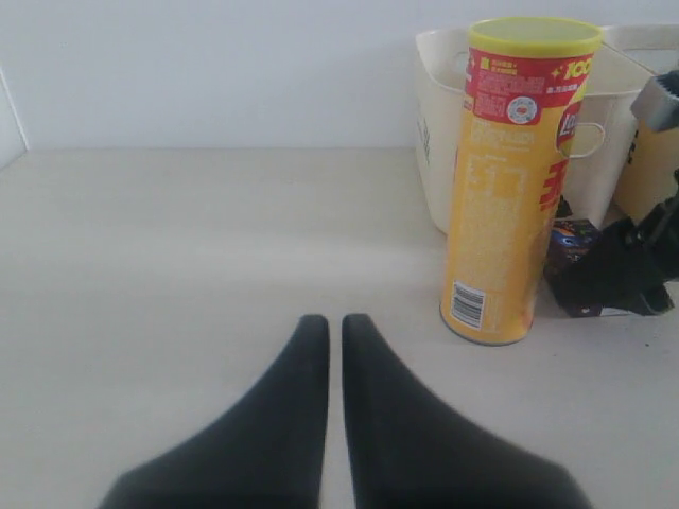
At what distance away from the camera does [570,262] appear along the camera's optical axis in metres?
0.390

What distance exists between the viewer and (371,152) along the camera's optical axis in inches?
26.20

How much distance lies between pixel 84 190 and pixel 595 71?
551mm

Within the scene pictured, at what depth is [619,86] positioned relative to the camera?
0.461 m

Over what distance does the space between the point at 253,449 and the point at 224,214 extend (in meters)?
0.488

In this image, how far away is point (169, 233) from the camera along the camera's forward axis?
0.508 m

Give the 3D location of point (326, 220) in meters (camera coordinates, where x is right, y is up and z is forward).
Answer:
(-0.011, 0.011, 0.523)

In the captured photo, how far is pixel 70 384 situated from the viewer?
348 mm

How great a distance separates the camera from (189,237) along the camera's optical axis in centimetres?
50.1

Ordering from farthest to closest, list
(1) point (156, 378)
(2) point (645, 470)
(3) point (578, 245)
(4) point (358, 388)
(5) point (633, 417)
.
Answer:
(3) point (578, 245) > (1) point (156, 378) > (5) point (633, 417) > (2) point (645, 470) > (4) point (358, 388)

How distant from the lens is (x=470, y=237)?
1.090ft

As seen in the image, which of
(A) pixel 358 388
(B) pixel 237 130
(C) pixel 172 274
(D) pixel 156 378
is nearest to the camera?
(A) pixel 358 388

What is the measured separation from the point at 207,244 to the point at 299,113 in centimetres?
24.3

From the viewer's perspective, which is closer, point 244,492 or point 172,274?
point 244,492

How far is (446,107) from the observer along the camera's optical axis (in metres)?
0.419

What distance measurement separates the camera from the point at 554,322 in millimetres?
385

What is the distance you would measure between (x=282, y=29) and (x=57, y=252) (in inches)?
13.37

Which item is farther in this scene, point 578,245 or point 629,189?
point 629,189

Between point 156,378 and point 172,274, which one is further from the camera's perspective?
point 172,274

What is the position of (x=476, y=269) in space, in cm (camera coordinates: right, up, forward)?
(9.1, -2.5, 34.0)

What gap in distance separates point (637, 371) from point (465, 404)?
119mm

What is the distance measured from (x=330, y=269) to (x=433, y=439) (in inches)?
15.13

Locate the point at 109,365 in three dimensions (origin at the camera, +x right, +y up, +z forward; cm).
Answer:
(-15.7, -9.3, 36.2)
